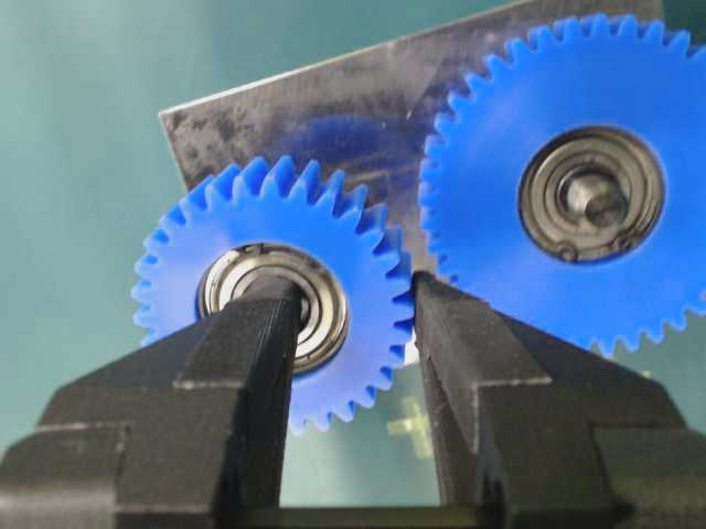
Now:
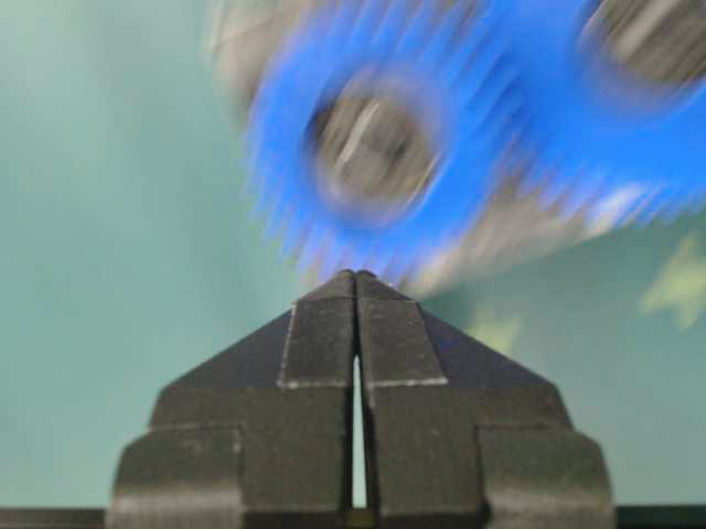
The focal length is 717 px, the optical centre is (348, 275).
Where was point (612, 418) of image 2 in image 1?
hidden
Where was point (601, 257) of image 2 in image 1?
hidden
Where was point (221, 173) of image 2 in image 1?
hidden
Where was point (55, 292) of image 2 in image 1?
out of view
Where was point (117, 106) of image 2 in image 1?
[71, 149]
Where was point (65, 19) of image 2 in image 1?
[23, 55]
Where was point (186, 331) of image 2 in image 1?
hidden
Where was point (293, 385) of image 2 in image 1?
on the gripper
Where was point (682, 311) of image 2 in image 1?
hidden
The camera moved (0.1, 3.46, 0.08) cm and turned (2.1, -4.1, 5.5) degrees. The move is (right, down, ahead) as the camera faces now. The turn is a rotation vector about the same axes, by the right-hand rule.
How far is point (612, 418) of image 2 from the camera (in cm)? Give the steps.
Match in image 1: hidden, so can't triangulate
Estimated depth ≈ 26.1 cm
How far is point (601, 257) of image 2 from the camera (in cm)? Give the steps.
Match in image 1: hidden, so can't triangulate
Estimated depth ≈ 24.5 cm
